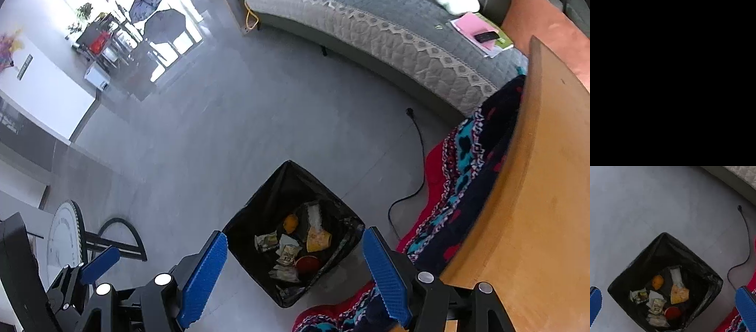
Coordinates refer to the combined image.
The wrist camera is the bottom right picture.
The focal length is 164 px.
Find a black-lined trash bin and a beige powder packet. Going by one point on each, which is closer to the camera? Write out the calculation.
Black-lined trash bin: at (711, 275), depth ~ 62.2 cm
Beige powder packet: at (657, 306), depth ~ 72.6 cm
Compare the depths: 62.2 < 72.6
Closer: black-lined trash bin
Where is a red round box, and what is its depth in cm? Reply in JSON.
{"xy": [673, 313], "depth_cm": 70.6}
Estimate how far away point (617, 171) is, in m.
1.17
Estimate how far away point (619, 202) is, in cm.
103.6
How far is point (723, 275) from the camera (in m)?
0.84
